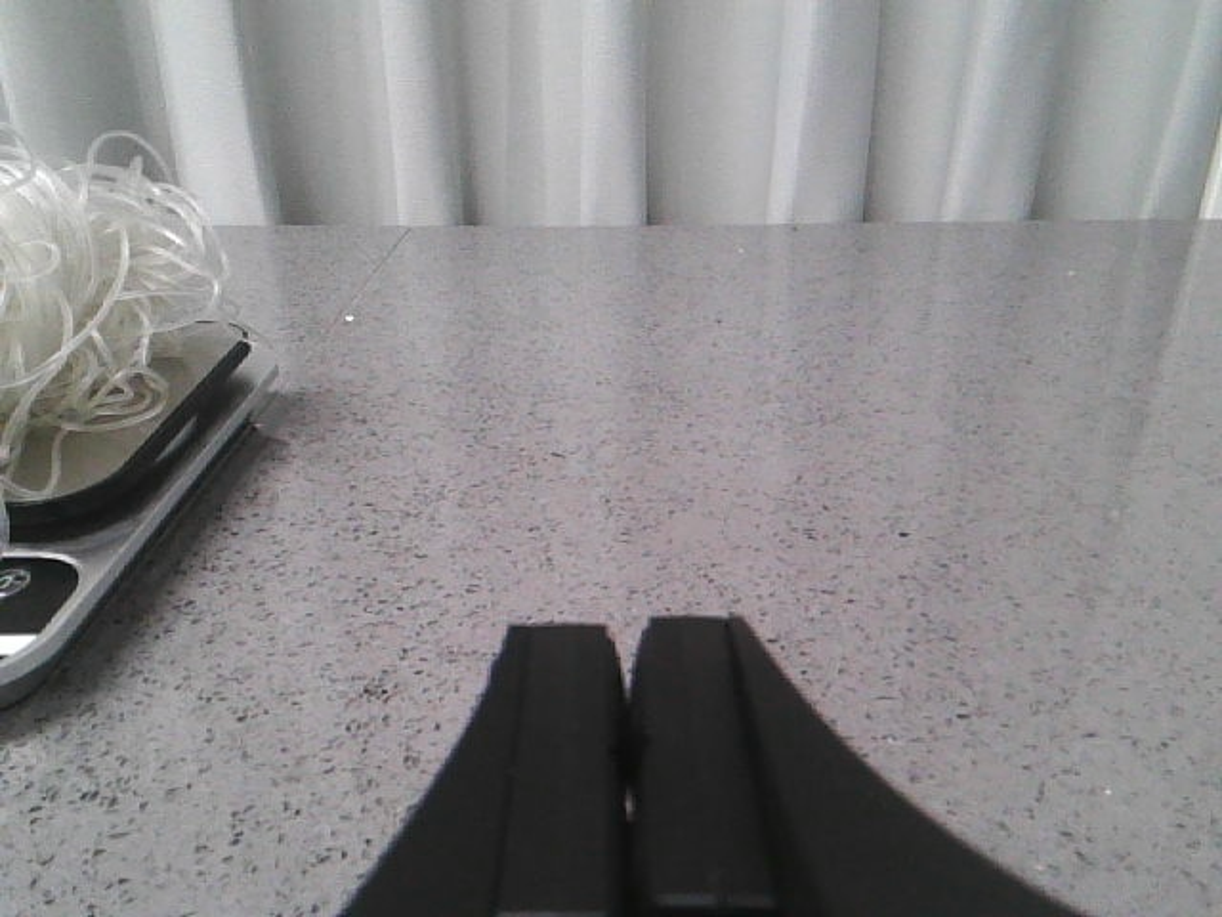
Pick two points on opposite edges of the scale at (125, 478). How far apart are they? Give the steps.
Real size ≈ 3.2 cm
Opposite edges: (61, 468), (151, 542)
Size in the image = √((151 - 61)² + (542 - 468)²) = 117 px
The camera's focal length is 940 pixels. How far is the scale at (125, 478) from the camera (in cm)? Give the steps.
Depth = focal length · real size / size in the image = 940 · 3.2 / 117 = 25.7 cm
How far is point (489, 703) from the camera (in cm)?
9.2
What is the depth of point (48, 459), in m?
0.278
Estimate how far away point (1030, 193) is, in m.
0.684
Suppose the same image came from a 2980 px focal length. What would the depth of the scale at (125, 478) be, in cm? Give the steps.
Depth = focal length · real size / size in the image = 2980 · 3.2 / 117 = 81.5 cm
